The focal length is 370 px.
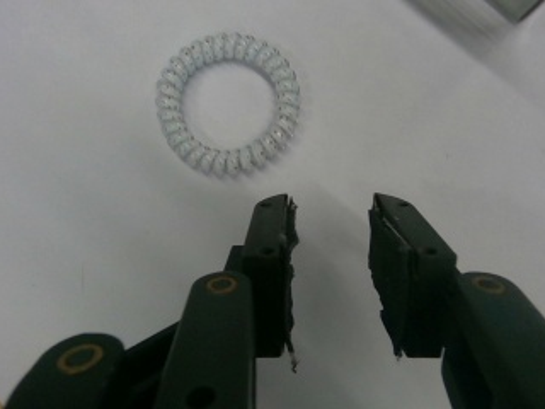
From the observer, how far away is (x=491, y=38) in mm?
127

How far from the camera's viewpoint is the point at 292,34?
138 mm

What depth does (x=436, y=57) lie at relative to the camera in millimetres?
130

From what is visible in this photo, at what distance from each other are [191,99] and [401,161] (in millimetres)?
82

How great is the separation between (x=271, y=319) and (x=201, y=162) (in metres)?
0.080

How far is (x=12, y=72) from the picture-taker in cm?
15.4

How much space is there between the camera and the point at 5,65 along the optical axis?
155 mm

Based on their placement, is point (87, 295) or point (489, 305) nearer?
point (489, 305)

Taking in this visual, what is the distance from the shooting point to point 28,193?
0.502ft

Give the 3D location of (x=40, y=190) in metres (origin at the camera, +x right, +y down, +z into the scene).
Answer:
(-0.091, -0.006, 0.152)

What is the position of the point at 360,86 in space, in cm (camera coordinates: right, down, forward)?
(3.3, -4.4, 13.4)

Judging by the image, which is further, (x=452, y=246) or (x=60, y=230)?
(x=60, y=230)

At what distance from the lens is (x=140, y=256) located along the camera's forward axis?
146 millimetres

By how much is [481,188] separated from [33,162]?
0.563 feet

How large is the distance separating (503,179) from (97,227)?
0.501ft

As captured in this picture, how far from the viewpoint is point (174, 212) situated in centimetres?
14.4
